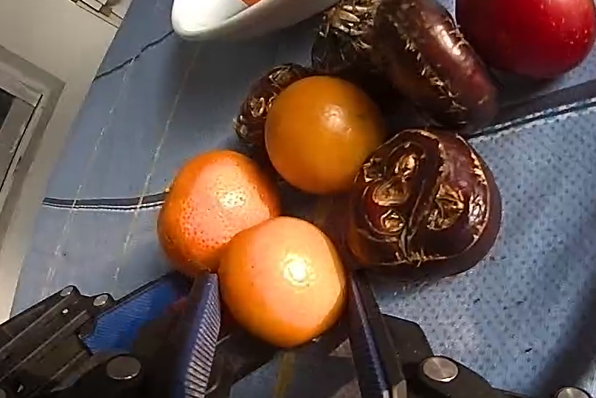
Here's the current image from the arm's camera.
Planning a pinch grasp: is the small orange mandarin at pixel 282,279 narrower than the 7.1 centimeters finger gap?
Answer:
Yes.
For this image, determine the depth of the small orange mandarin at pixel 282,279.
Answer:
11.2 centimeters.
